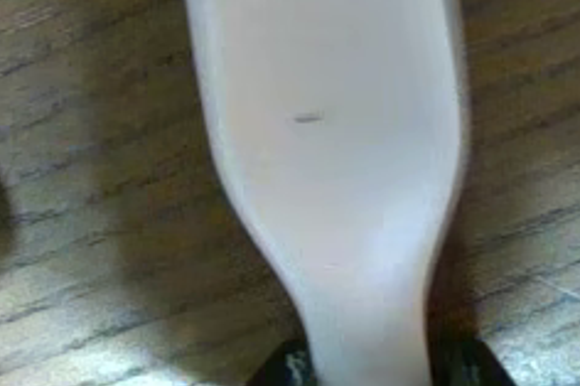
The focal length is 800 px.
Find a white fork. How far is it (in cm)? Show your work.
Pixel: (325, 20)
Edges: (211, 144), (465, 112)
Apparent size = √((465 - 211)² + (144 - 112)²) = 256 px
Real size ≈ 2.4 cm
Distance from the camera = focal length × real size / apparent size = 800 × 2.4 / 256 = 7.5 cm
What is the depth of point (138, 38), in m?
0.08
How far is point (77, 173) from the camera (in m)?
0.09
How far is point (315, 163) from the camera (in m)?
0.08
